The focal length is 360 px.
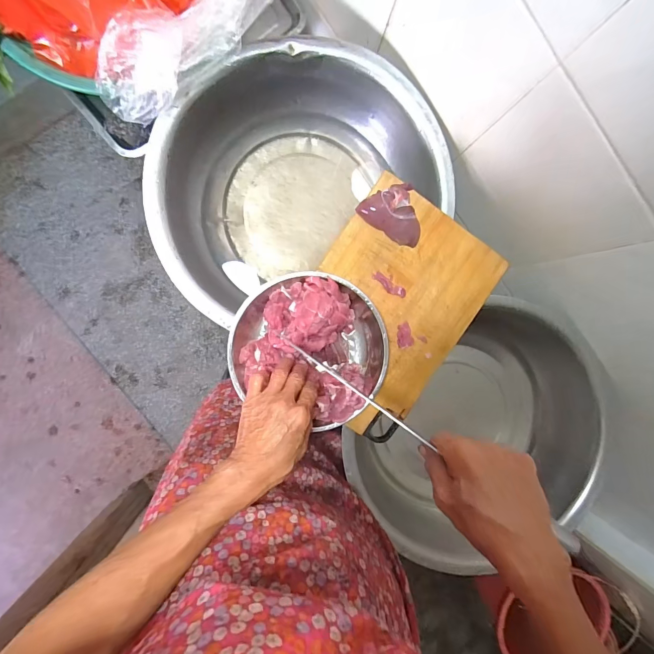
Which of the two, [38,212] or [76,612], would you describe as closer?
[76,612]

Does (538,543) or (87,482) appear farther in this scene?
(87,482)

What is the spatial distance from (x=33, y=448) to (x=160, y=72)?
1.229 meters

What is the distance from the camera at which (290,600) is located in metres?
0.252

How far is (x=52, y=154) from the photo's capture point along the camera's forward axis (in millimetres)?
1081

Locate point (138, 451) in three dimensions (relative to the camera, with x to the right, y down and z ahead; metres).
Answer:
(-0.600, 0.396, 1.138)

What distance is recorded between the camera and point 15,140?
104.4 centimetres

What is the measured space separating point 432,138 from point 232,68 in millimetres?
297

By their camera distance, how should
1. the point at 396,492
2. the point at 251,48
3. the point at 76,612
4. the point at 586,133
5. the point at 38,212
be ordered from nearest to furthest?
the point at 76,612
the point at 586,133
the point at 251,48
the point at 396,492
the point at 38,212

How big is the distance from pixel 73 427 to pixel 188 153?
1.028 m

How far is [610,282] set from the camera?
460 mm

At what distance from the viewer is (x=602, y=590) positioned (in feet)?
3.505

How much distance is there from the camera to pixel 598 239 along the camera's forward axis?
0.437 metres

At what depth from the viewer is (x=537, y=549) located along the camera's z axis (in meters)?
0.258

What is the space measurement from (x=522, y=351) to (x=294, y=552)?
21.74 inches

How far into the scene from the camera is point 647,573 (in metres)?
0.905

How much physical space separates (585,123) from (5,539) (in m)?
1.756

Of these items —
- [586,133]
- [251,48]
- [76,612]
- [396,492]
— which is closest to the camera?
[76,612]

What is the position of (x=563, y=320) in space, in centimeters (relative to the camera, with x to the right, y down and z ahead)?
(37.9, -1.0, 57.3)

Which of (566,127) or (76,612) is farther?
(566,127)

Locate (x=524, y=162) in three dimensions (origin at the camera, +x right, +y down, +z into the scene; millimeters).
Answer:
(256, -213, 463)

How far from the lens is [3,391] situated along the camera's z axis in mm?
1104

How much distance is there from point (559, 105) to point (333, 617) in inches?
19.93
